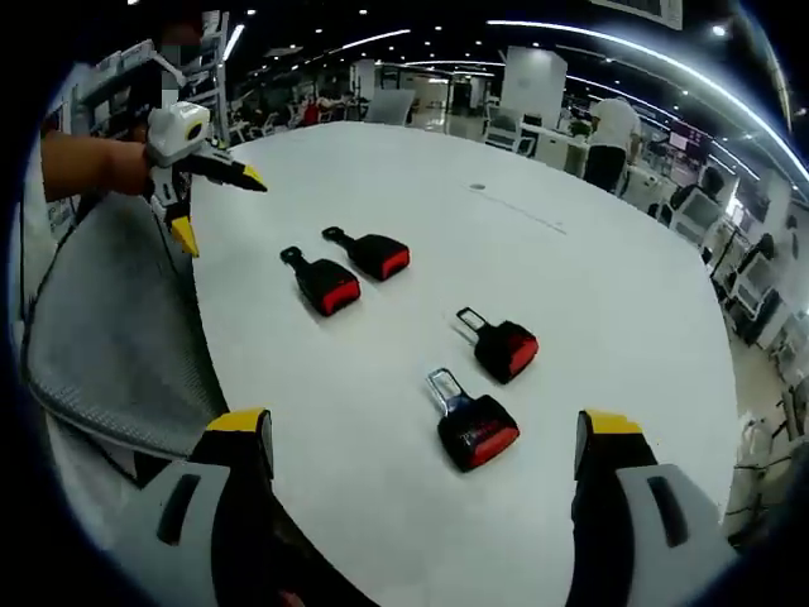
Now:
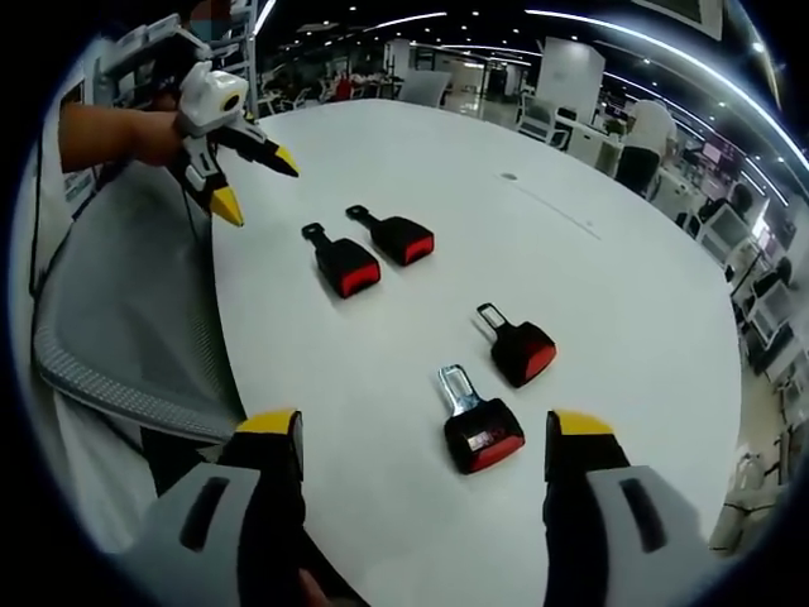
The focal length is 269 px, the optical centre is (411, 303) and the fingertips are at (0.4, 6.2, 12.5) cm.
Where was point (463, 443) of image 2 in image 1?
[459, 442]
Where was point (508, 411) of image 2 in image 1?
[499, 406]
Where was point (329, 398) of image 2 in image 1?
[318, 409]
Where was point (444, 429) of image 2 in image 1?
[438, 430]
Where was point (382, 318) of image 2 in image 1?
[365, 331]
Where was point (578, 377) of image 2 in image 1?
[564, 368]
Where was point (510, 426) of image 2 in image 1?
[503, 420]
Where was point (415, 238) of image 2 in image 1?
[390, 253]
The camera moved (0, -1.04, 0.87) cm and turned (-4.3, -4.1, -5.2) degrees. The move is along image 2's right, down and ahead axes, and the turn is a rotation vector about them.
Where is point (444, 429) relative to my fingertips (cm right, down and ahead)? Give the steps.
In image 1: (438, 430)
Lens distortion: small
Without the rotation = (438, 430) rotated by (4.3, 4.1, 5.2) degrees = (446, 410)
Shift in y = 410 − 429 = -19 px
Pixels from centre = 410 − 303 = 107 px
Depth = (focal length × move down − pixels from centre × move ahead) / shift = (269 × (-1.04) − 107 × 0.87) / (-19) = (-279.76 − 93.09) / (-19) = -372.85 / (-19) = 19.6 cm
Right of the camera ≈ 2.6 cm
Down from the camera ≈ 10.0 cm
Offset = (right, down, depth) − fingertips = (2.6, 10.0, 19.6) − (0.4, 6.2, 12.5) = (2.2, 3.8, 7.1) cm
Would closing now pinch that exact spot? no
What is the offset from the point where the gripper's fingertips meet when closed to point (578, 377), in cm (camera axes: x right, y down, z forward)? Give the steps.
In image 1: (564, 368)
Lens distortion: too large to triangulate
Depth by eye ≈ 23.4 cm
Right of the camera ≈ 17.4 cm
Down from the camera ≈ 7.7 cm
Offset = (right, down, depth) − fingertips = (17.4, 7.7, 23.4) − (0.4, 6.2, 12.5) = (17.0, 1.5, 10.9) cm
Would closing now pinch that exact spot? no
